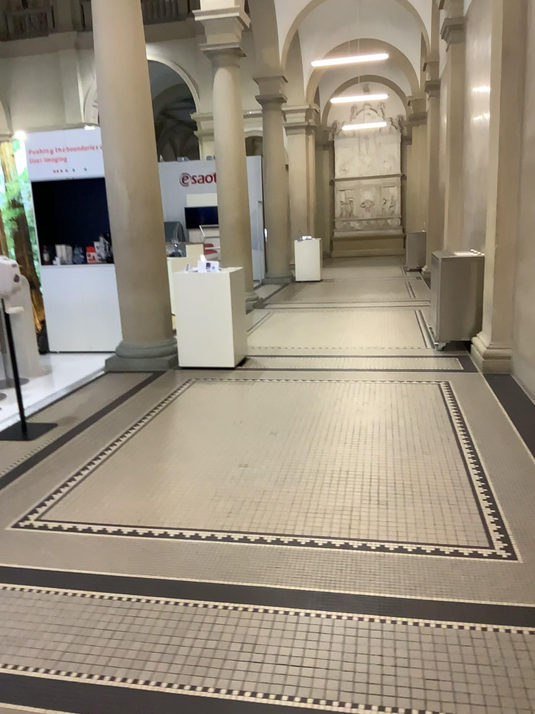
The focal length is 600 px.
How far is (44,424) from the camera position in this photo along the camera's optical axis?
4547 millimetres

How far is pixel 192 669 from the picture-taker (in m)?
2.01

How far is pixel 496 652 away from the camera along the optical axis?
203cm

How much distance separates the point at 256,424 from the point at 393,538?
178cm

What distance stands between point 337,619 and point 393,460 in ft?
5.06

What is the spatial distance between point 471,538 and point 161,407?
2824mm

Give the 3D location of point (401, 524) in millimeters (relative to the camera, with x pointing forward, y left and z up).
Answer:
(2885, -654, -848)

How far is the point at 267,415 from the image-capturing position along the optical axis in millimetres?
4551

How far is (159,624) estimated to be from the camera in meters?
2.24

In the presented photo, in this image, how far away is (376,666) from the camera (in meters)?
1.99

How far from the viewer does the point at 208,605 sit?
2342mm

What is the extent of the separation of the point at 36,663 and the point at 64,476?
5.39ft

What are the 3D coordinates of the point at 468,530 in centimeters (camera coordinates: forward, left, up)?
(280, -95, -85)

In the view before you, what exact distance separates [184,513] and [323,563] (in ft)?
2.80

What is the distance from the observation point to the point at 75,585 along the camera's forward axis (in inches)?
98.9

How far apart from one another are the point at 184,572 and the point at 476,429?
2.36 metres

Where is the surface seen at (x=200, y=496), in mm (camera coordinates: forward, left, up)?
(3287, 363, -813)

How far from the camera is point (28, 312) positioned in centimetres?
447
